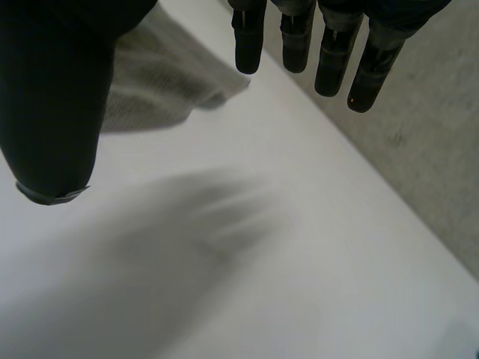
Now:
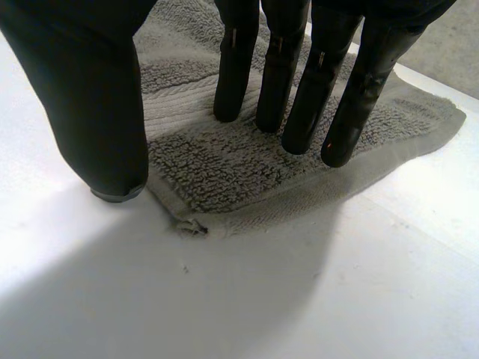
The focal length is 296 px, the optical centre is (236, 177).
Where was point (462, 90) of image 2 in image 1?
[426, 222]
